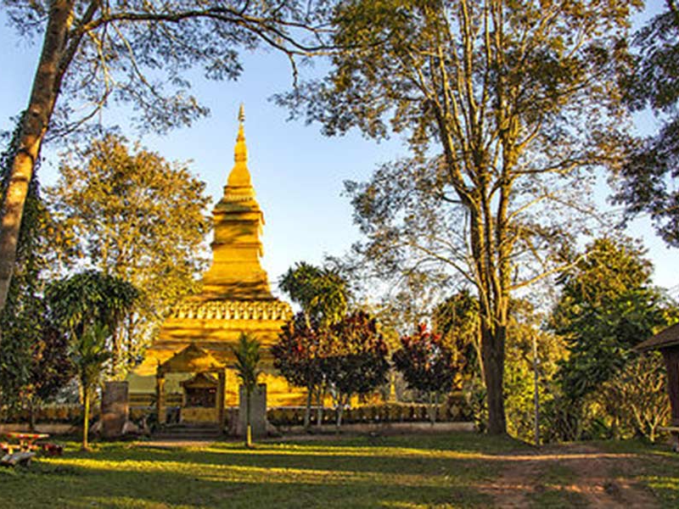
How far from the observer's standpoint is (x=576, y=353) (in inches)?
921

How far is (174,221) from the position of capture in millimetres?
29777

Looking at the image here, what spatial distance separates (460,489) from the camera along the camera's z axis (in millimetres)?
9225

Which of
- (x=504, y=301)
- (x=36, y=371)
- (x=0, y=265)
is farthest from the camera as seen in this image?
(x=36, y=371)

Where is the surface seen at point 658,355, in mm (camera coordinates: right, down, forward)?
(10487, 3311, 20693)

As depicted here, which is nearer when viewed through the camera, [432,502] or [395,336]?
[432,502]

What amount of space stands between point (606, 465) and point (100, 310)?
18.4 metres

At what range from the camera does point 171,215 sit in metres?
29.8

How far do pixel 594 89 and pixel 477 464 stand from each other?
10753 millimetres

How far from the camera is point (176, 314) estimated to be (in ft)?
94.3

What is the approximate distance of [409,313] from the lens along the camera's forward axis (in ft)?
59.9

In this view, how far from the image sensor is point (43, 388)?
21.4 metres

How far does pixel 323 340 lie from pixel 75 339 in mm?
9124

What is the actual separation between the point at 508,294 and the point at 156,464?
1014 cm

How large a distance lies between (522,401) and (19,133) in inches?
895

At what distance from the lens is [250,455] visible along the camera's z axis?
14.3 metres

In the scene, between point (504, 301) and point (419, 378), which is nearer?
point (504, 301)

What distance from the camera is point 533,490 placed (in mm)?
9071

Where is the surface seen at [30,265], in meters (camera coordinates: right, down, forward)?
(-6.57, 0.24, 13.43)

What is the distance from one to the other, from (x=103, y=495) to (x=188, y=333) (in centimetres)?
1928

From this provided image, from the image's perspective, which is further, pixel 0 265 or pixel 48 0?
pixel 48 0

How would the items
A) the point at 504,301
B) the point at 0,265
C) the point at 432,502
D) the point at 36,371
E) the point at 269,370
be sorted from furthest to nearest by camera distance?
the point at 269,370, the point at 36,371, the point at 504,301, the point at 0,265, the point at 432,502

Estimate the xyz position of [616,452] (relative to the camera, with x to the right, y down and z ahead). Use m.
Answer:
(5.81, 4.16, 13.20)
